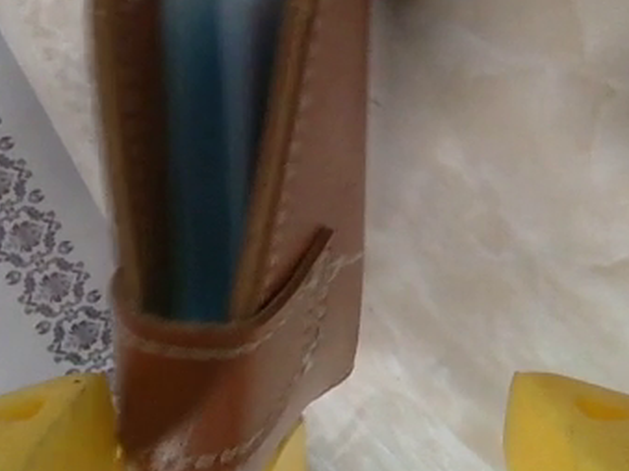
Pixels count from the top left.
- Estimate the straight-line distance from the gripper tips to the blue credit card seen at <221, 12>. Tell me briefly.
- Approximately 0.051 metres.
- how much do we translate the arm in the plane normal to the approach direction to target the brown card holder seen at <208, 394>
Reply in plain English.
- 0.012 metres to the left and 0.006 metres up to line up with the brown card holder seen at <208, 394>.
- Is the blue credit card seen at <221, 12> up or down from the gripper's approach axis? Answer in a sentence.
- To aim directly at the blue credit card seen at <221, 12>, the end effector must shift, in its own frame, up.
